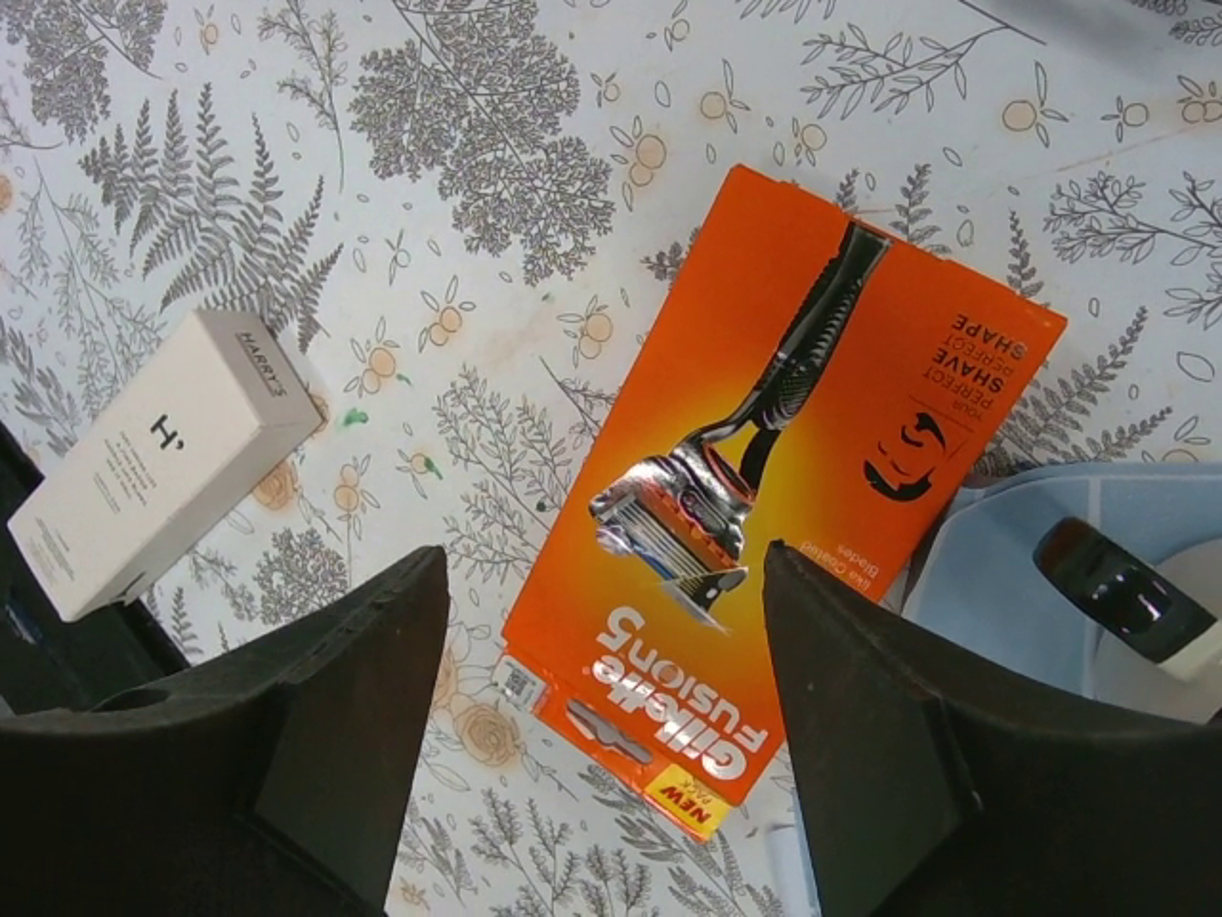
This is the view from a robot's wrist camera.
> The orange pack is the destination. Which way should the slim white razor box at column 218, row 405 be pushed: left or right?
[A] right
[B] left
[A]
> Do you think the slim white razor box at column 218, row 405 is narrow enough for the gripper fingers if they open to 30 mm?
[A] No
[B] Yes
[A]
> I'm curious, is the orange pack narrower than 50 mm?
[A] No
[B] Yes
[A]
